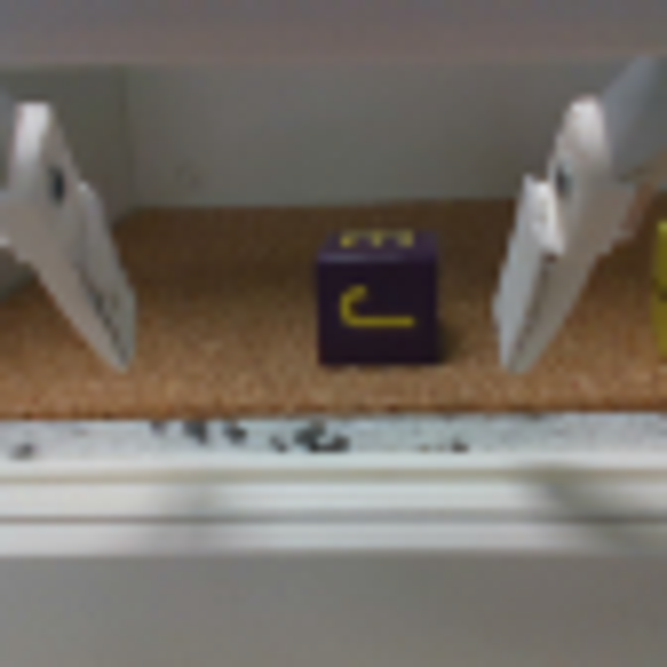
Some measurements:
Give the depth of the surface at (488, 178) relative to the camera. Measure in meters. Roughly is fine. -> 0.49
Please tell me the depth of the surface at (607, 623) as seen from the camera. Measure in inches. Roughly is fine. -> 7
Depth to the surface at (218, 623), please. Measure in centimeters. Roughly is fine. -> 18
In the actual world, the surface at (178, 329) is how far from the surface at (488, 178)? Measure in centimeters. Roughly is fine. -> 27
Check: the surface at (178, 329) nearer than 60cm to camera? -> Yes.
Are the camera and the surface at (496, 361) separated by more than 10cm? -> Yes.
